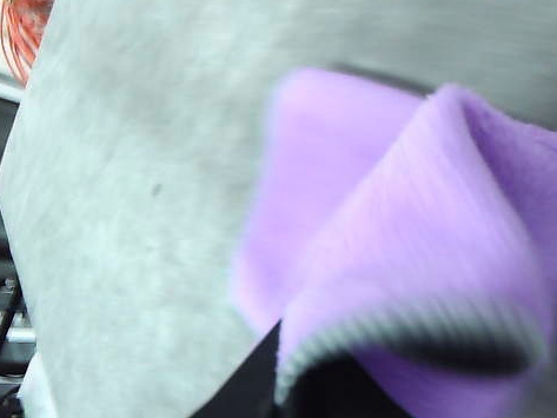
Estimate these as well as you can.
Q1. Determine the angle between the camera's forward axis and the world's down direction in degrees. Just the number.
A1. 53

